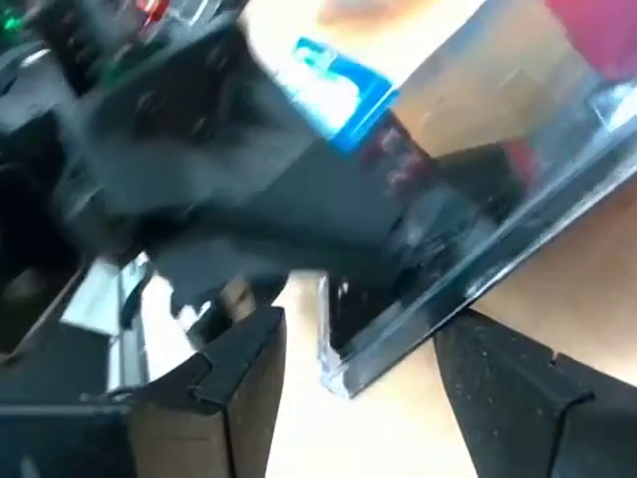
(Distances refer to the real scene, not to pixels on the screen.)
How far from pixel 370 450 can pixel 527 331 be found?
0.071 metres

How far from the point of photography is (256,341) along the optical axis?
8.0 cm

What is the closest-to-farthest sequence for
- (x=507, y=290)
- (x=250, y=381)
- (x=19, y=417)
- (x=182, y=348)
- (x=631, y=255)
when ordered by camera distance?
(x=19, y=417)
(x=250, y=381)
(x=631, y=255)
(x=507, y=290)
(x=182, y=348)

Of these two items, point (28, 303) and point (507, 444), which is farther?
point (28, 303)

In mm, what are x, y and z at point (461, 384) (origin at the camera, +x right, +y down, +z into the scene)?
(30, 31, 91)

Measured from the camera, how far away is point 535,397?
0.066m

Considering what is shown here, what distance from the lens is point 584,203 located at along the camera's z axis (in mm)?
88

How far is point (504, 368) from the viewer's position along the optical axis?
0.074 m

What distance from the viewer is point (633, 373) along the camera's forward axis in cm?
11.1

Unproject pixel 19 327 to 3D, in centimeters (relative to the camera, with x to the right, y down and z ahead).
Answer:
(-7.9, 2.3, 11.4)

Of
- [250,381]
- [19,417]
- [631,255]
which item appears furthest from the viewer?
[631,255]

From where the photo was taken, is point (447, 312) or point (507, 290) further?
point (507, 290)

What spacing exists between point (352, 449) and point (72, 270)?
4.61 inches

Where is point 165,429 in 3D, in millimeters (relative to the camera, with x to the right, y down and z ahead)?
(-15, 18, 41)

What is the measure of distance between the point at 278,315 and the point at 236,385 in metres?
0.031

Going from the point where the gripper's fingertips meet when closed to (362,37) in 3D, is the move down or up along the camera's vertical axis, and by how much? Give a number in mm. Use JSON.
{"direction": "up", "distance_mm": 151}

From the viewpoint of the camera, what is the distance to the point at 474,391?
85 millimetres

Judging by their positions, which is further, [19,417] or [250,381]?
[250,381]

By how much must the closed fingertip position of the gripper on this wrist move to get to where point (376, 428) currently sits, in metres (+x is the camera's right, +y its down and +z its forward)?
(0.011, 0.052, 0.052)

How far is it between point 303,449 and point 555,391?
0.144 metres

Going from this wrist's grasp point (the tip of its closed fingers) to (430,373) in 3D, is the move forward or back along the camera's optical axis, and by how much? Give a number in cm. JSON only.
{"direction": "forward", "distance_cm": 4.6}

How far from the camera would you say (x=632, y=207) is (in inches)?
5.05

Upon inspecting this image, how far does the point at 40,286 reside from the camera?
4.75 inches

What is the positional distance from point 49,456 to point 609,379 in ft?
0.243

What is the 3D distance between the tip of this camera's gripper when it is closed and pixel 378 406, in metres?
0.073

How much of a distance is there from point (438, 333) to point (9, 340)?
0.109m

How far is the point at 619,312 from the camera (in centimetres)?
11.9
